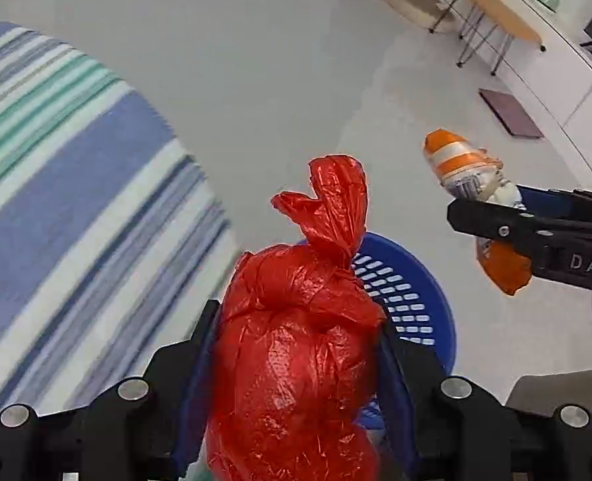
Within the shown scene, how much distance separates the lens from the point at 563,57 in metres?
1.337

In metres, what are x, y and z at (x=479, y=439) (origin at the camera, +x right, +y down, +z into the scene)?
(0.033, 0.037, 0.063)

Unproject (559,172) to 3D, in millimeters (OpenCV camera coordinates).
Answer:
(1058, -258, 1383)

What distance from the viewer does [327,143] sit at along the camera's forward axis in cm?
102.0

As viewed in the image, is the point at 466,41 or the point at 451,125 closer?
the point at 451,125

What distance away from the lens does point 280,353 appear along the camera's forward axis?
10.0 cm

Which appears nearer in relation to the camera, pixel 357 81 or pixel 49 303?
pixel 49 303

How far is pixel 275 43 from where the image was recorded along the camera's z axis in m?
1.221

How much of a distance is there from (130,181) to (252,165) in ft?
2.277

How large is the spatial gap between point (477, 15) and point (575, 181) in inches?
37.28

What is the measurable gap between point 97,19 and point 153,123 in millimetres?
1142

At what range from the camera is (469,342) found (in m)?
0.828

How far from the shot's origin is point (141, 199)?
0.218 meters

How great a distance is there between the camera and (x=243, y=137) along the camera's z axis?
0.943 meters

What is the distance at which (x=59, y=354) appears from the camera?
16.0cm

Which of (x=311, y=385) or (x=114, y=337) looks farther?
(x=114, y=337)

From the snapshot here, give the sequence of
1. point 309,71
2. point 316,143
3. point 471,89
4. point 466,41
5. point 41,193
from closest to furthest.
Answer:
point 41,193 < point 316,143 < point 309,71 < point 471,89 < point 466,41

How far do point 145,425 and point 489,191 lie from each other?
209mm

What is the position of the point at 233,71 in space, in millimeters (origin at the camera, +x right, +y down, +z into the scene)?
(-179, -476, 1076)

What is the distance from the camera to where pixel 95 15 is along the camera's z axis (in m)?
1.061

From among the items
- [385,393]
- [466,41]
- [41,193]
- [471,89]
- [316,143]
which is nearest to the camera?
[385,393]

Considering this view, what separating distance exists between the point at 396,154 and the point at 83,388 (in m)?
1.043

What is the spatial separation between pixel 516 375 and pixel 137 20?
1465mm
